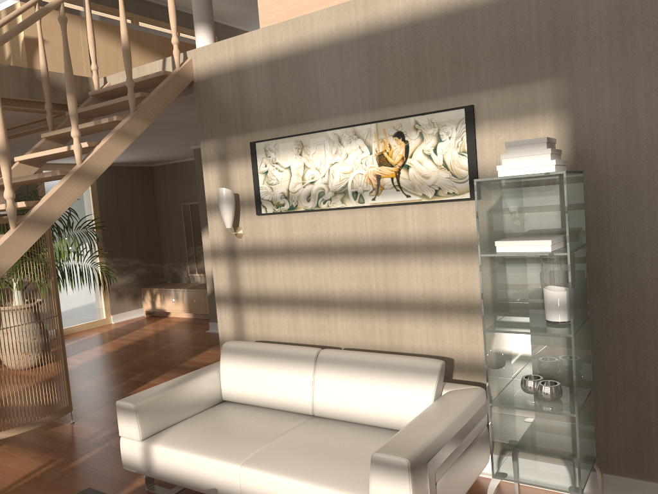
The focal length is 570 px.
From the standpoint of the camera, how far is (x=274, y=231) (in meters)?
3.79

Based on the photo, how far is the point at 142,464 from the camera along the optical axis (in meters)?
3.02

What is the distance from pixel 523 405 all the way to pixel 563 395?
215 millimetres

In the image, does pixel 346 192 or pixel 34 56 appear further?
pixel 34 56

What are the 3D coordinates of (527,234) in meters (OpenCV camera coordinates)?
(0.91, -0.06, 2.61)

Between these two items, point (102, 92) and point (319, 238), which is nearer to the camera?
point (319, 238)

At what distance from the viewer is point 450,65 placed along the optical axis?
3005 millimetres

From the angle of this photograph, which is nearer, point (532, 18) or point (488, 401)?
point (488, 401)

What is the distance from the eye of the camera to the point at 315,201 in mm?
3558

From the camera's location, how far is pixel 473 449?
2.69 meters

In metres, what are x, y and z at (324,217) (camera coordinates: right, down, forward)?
(-0.03, -0.19, 3.55)

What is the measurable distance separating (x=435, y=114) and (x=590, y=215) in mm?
947

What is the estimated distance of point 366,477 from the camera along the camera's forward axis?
2399 mm

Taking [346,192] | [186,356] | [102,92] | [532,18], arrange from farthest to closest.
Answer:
1. [186,356]
2. [102,92]
3. [346,192]
4. [532,18]

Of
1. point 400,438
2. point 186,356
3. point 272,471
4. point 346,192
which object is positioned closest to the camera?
point 400,438

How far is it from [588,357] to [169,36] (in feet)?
19.1

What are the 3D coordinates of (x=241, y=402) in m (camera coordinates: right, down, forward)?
(-0.52, 0.93, 3.42)

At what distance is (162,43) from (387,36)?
410 cm

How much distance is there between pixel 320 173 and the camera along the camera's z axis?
352 cm

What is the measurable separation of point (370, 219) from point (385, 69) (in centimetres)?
85

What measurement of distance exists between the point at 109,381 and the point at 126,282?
357 cm

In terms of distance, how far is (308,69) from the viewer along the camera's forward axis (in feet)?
11.5

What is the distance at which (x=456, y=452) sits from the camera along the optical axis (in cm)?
251
